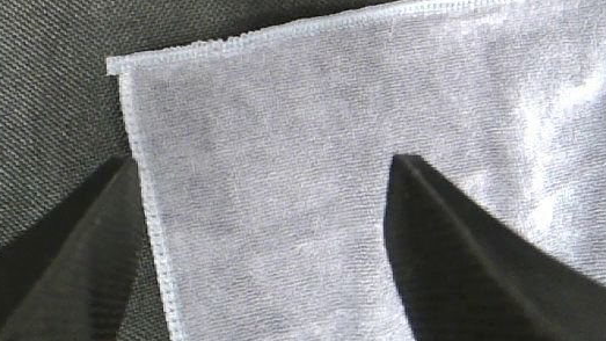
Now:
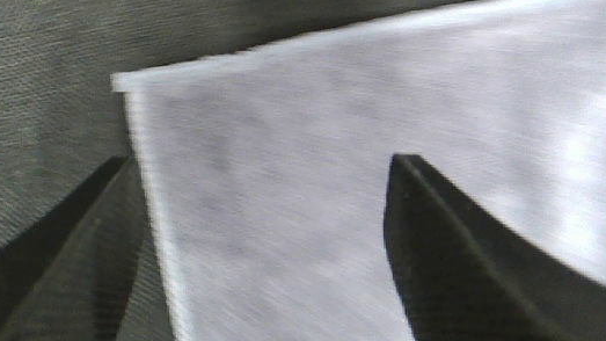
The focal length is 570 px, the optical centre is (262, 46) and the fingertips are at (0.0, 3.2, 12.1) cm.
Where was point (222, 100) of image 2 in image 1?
[209, 83]
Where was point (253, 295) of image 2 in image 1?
[236, 269]
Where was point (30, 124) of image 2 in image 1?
[23, 106]
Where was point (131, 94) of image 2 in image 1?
[123, 77]
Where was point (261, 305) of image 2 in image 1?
[244, 279]
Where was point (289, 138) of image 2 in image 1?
[272, 120]
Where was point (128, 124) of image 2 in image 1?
[118, 106]
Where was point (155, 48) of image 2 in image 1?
[147, 32]
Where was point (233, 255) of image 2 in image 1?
[216, 231]
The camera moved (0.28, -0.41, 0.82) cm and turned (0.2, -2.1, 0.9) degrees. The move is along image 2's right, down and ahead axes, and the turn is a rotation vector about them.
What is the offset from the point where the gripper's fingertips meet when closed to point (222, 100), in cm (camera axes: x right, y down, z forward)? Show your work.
Same point in image 1: (209, 83)
Lens distortion: small
With the camera's turn undone = (209, 83) rotated by (-0.2, 2.1, -0.9) degrees = (231, 86)
Disparity in y = 86 - 100 = -14 px
Pixels from centre = 86 - 46 = 40 px
Depth = (focal length * move down - pixels from centre * move ahead) / disparity = (570 * (-0.41) - 40 * 0.82) / (-14) = (-233.7 - 32.8) / (-14) = -266.5 / (-14) = 19.0 cm
Right of the camera = (x - centre x) * depth / focal length = (222 - 262) * 19.0 / 570 = -1.3 cm
Down from the camera = (y - centre y) * depth / focal length = (100 - 46) * 19.0 / 570 = 1.8 cm
Offset = (right, down, depth) - fingertips = (-1.3, 1.8, 19.0) - (0.0, 3.2, 12.1) = (-1.3, -1.4, 6.9) cm
Between the fingers? no
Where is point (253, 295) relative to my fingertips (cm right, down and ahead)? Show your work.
Same point in image 1: (236, 269)
Lens distortion: small
With the camera's turn undone = (236, 269) rotated by (-0.2, 2.1, -0.9) degrees = (260, 271)
Disparity in y = 271 - 295 = -24 px
Pixels from centre = 271 - 46 = 225 px
Depth = (focal length * move down - pixels from centre * move ahead) / disparity = (570 * (-0.41) - 225 * 0.82) / (-24) = (-233.7 - 184.5) / (-24) = -418.2 / (-24) = 17.4 cm
Right of the camera = (x - centre x) * depth / focal length = (253 - 262) * 17.4 / 570 = -0.3 cm
Down from the camera = (y - centre y) * depth / focal length = (295 - 46) * 17.4 / 570 = 7.6 cm
Offset = (right, down, depth) - fingertips = (-0.3, 7.6, 17.4) - (0.0, 3.2, 12.1) = (-0.3, 4.4, 5.3) cm
Between the fingers? no
